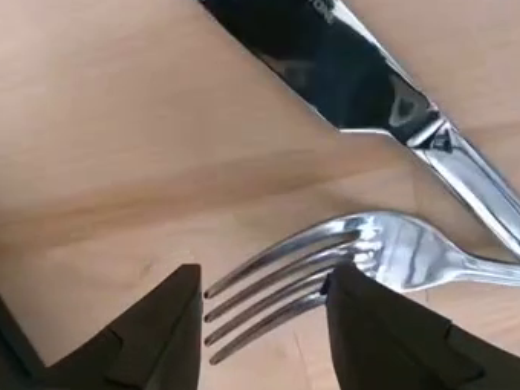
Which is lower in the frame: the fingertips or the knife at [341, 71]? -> In the frame, the fingertips appear lower than the knife at [341, 71].
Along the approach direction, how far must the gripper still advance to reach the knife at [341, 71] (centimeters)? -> About 1.6 cm, forward only.
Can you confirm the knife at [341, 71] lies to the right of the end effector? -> Yes
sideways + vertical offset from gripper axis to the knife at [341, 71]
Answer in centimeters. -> Move the gripper 1.6 cm right and 4.6 cm up.
